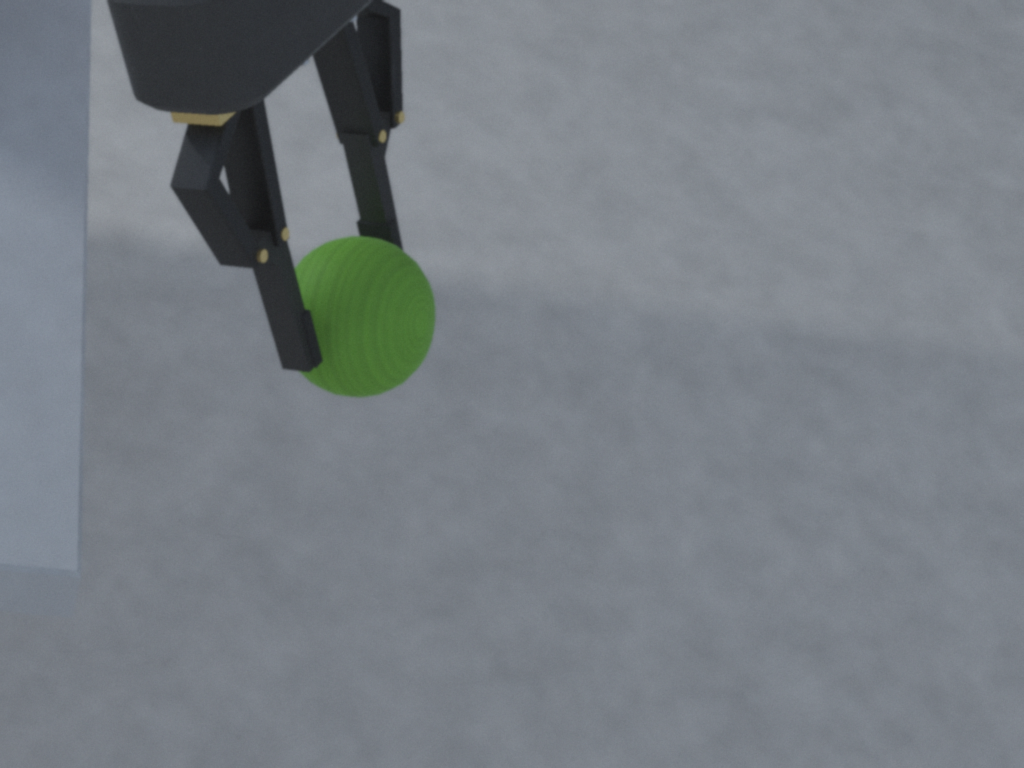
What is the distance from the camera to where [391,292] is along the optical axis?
830 mm

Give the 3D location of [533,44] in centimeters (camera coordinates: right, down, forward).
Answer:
(2.4, -38.3, 258.2)

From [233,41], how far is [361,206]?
0.144 meters

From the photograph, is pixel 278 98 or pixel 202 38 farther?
pixel 278 98

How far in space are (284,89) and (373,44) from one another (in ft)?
5.108

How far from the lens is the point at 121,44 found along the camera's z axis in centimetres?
74.7

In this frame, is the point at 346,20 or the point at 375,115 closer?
the point at 346,20

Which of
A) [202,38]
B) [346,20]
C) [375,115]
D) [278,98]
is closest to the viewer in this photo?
[202,38]

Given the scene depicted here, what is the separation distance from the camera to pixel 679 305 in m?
2.307

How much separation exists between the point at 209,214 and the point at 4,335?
316 millimetres

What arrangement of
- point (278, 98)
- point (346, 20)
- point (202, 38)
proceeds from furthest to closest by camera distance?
point (278, 98) > point (346, 20) > point (202, 38)

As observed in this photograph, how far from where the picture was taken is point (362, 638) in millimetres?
1867

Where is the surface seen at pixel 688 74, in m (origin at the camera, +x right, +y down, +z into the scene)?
(0.202, -0.355, 2.627)

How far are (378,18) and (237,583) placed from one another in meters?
1.081

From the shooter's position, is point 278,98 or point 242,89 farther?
point 278,98

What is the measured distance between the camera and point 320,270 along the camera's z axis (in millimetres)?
832

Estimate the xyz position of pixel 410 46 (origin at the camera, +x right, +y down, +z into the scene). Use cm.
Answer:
(-11.1, -37.0, 251.1)

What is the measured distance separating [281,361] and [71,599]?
0.660ft

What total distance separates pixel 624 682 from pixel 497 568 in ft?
0.493

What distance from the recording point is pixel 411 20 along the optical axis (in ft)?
8.363

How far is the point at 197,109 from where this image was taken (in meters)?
0.744

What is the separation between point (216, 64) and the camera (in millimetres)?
733

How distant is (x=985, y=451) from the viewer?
227.3cm
